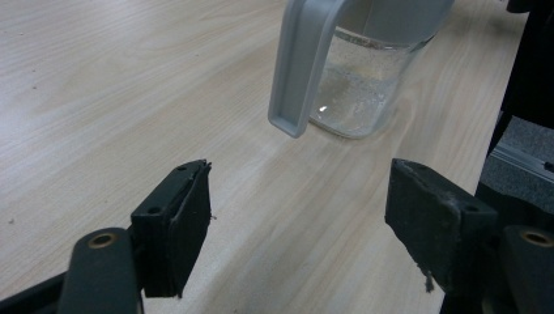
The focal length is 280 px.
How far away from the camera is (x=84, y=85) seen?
195mm

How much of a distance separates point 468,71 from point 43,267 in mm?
336

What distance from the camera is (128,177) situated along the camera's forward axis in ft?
0.505

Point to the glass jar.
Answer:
[362, 84]

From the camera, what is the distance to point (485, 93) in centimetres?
24.0

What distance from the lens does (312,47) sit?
4.75 inches

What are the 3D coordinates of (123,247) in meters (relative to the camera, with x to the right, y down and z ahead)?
(-0.033, 0.020, 0.061)

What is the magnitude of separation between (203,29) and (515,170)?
4.090ft

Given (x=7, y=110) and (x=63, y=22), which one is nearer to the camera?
(x=7, y=110)

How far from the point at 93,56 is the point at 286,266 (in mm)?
212

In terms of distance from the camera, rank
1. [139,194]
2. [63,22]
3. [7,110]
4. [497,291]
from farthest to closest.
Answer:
[63,22], [7,110], [139,194], [497,291]

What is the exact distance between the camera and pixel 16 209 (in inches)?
5.36

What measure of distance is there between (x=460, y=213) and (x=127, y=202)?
144 mm

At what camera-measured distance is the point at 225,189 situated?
15.6cm

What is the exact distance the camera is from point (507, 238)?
6.1 centimetres

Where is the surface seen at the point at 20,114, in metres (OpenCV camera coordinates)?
(-0.158, -0.026, 0.173)

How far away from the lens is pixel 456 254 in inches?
2.68

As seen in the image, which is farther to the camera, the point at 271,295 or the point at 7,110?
the point at 7,110
